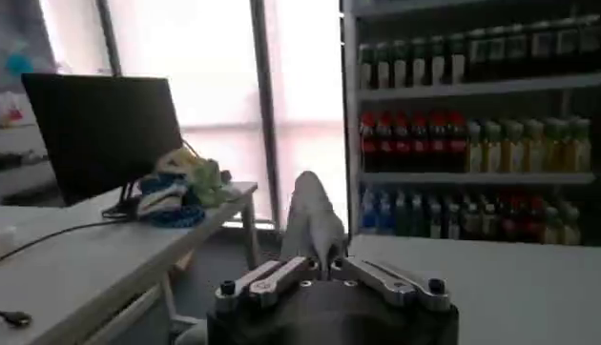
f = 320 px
- Say the depth of the spot at [301, 145]. Give it in cm.
- 215 cm
- How far do you reckon the spot at [281, 150] is from the spot at [513, 188] in cm?
- 137 cm
- Of the two, the spot at [467, 97] and the spot at [281, 150], which is closest to the camera?
- the spot at [467, 97]
- How far from the spot at [152, 46] is the spot at [565, 233] in cm?
- 264 cm
- Let me know the depth of the spot at [565, 233]. Give it in cm.
- 123 cm
- How far back from the lens is the spot at [501, 89] in cm?
- 120 cm
